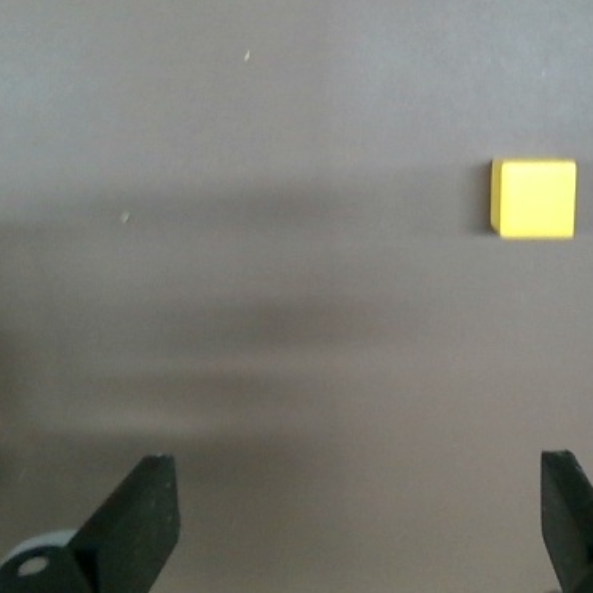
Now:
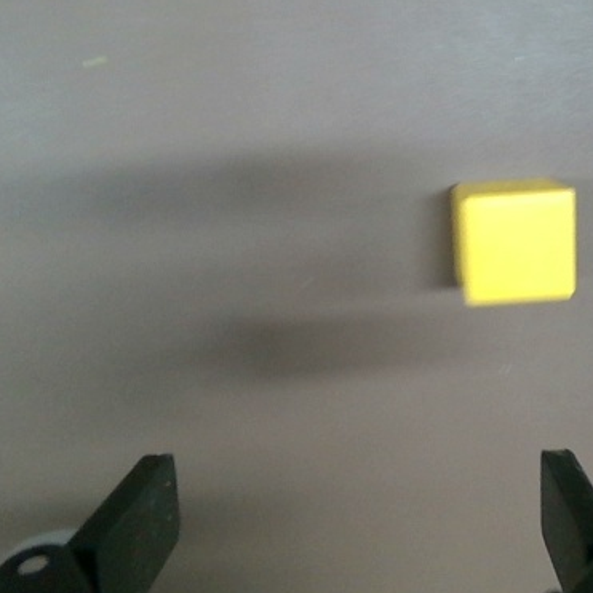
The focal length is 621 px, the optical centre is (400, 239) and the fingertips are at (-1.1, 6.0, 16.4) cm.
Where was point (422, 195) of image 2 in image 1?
[467, 166]
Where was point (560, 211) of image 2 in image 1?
[565, 176]
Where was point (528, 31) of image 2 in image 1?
[551, 55]
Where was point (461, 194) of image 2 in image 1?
[497, 163]
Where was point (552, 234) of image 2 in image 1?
[558, 191]
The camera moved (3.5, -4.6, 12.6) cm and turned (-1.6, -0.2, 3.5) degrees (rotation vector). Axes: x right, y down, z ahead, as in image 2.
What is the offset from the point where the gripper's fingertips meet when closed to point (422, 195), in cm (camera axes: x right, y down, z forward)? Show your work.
Same point in image 1: (467, 166)
Lens distortion: small
With the camera's turn undone = (467, 166) rotated by (1.6, 0.2, -3.5) degrees = (464, 144)
Disparity in y = 144 - 195 = -51 px
Pixels from centre = 144 - 239 = -95 px
Depth = (focal length * move down - pixels from centre * move ahead) / disparity = (621 * (-4.6) - (-95) * 12.6) / (-51) = (-2856.6 - (-1197)) / (-51) = -1659.6 / (-51) = 32.5 cm
Right of the camera = (x - centre x) * depth / focal length = (422 - 400) * 32.5 / 621 = 1.2 cm
Down from the camera = (y - centre y) * depth / focal length = (195 - 239) * 32.5 / 621 = -2.3 cm
From the fingertips = (right, down, depth) - fingertips = (1.2, -2.3, 32.5) - (-1.1, 6.0, 16.4) = (2.3, -8.3, 16.1) cm
Would the fingertips close on that exact spot? no
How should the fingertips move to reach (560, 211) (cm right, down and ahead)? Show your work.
Same point in image 1: (565, 176)
Lens distortion: small
With the camera's turn undone = (565, 176) rotated by (1.6, 0.2, -3.5) degrees = (563, 148)
Disparity in y = 148 - 211 = -63 px
Pixels from centre = 148 - 239 = -91 px
Depth = (focal length * move down - pixels from centre * move ahead) / disparity = (621 * (-4.6) - (-91) * 12.6) / (-63) = (-2856.6 - (-1146.6)) / (-63) = -1710 / (-63) = 27.1 cm
Right of the camera = (x - centre x) * depth / focal length = (560 - 400) * 27.1 / 621 = 7.0 cm
Down from the camera = (y - centre y) * depth / focal length = (211 - 239) * 27.1 / 621 = -1.2 cm
From the fingertips = (right, down, depth) - fingertips = (7.0, -1.2, 27.1) - (-1.1, 6.0, 16.4) = (8.1, -7.2, 10.7) cm
Would the fingertips close on that exact spot? no
